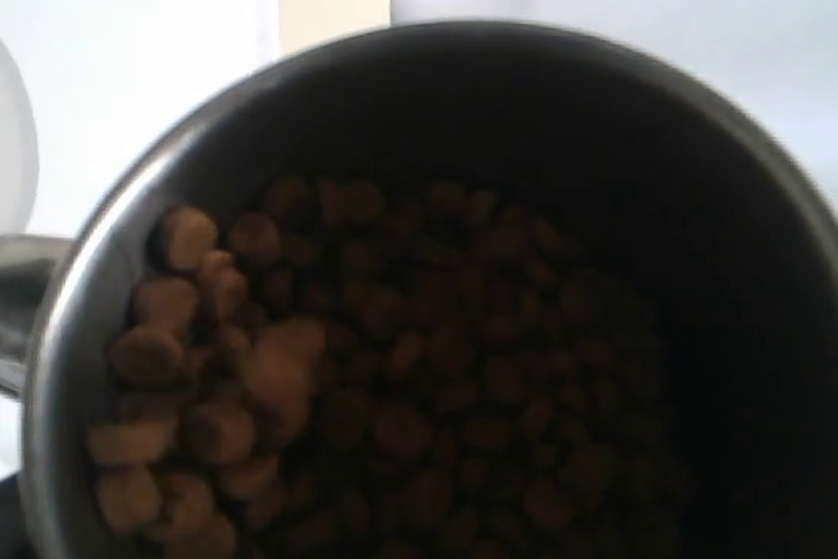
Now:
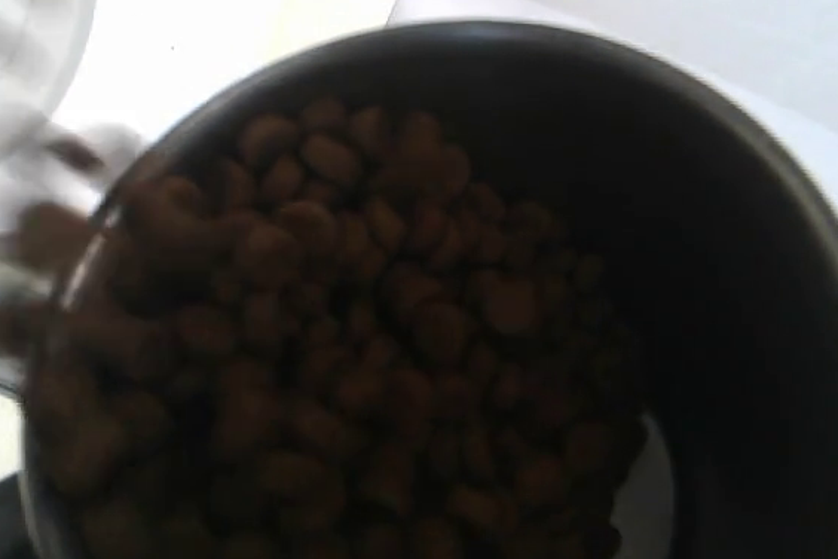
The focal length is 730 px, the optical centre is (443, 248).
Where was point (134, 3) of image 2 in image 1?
[149, 83]
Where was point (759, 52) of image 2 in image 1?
out of view
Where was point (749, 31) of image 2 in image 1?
out of view
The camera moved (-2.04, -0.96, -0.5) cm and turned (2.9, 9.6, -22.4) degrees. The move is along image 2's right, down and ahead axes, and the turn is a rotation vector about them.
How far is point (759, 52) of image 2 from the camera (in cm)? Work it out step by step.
In image 1: out of view, so can't triangulate
Depth by eye ≈ 54.2 cm
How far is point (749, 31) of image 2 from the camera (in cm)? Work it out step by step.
In image 1: out of view, so can't triangulate
Depth by eye ≈ 54.5 cm
